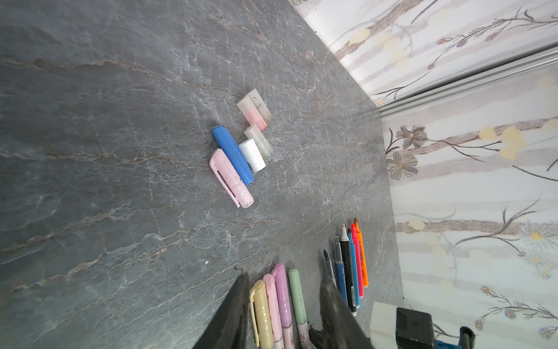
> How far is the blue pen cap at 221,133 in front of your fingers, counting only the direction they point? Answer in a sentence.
The blue pen cap at 221,133 lies ahead of the gripper tips, along the gripper axis, by 10.8 cm.
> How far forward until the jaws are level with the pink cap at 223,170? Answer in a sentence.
Along where the gripper points, the separation between its tips and the pink cap at 223,170 is 9.2 cm.
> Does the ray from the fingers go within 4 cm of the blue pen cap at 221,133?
no
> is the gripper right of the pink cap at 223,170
yes
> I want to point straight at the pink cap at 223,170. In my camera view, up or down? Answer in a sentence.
Judging by the wrist camera, the tool tip reaches alignment with the pink cap at 223,170 by moving up.
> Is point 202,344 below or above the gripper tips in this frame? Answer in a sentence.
In the frame, point 202,344 is below the gripper tips.
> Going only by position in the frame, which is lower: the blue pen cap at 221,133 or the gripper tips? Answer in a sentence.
The gripper tips are lower in the frame.
